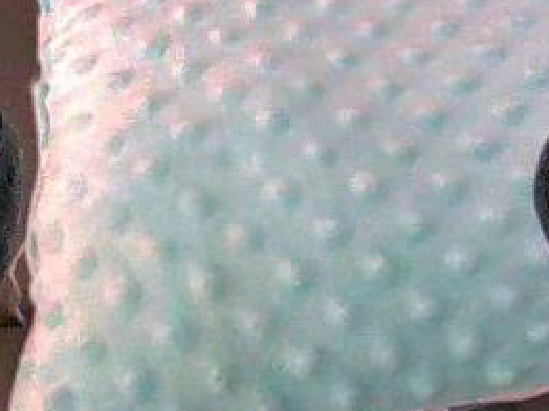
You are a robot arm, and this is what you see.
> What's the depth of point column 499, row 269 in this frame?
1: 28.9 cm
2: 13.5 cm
1
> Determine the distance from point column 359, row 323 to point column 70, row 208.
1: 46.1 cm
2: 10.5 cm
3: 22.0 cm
2
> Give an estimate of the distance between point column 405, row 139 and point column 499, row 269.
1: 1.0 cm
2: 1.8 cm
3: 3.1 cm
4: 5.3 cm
4
